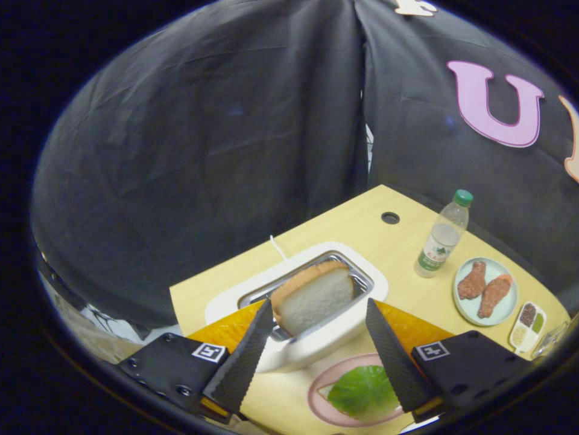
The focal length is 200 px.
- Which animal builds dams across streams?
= a beaver
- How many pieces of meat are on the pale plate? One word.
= Two
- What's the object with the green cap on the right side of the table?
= a plastic bottle
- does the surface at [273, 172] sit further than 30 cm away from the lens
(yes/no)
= Yes.
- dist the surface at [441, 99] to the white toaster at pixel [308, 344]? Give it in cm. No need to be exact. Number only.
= 72
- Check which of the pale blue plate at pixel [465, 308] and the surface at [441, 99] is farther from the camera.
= surface at [441, 99]
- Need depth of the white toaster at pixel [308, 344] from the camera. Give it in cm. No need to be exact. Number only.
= 15
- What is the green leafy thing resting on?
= a pink plate
